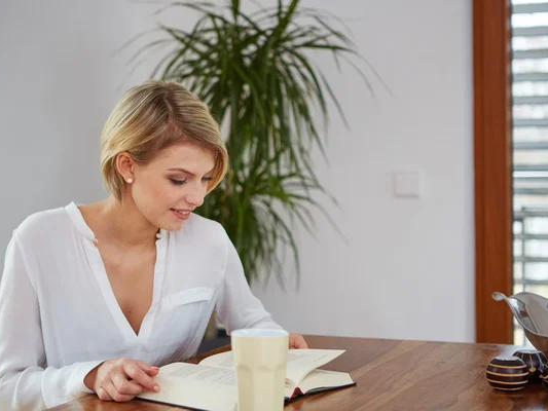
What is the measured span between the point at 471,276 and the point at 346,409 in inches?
75.4

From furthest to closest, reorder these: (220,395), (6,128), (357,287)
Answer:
(357,287) > (6,128) > (220,395)

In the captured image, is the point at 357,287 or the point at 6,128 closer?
the point at 6,128

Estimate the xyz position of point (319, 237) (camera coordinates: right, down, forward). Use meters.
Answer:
(0.19, 0.14, 3.11)

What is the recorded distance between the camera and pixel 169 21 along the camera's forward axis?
10.9 feet

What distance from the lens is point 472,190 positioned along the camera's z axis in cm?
290

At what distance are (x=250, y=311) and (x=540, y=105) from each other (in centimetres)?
167

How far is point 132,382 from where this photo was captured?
119 cm

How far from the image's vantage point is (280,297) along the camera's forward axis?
10.4 ft

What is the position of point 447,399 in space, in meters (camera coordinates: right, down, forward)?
(0.28, 0.31, 1.17)

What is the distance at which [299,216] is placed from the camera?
2.77 meters

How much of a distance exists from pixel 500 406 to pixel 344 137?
6.61 ft

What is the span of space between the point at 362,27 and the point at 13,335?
80.8 inches

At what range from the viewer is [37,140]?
271 cm

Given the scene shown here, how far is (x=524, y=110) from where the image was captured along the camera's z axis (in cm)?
288

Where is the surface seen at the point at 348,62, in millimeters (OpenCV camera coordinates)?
(306, -594, 3039)

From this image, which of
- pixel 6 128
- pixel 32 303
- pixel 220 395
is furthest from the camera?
pixel 6 128

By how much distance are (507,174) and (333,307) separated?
2.92 feet

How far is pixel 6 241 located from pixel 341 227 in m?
1.32

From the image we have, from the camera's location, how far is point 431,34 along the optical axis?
292 cm

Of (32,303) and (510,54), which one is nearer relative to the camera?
(32,303)

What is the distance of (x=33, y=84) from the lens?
2.69m

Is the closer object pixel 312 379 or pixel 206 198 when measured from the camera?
pixel 312 379
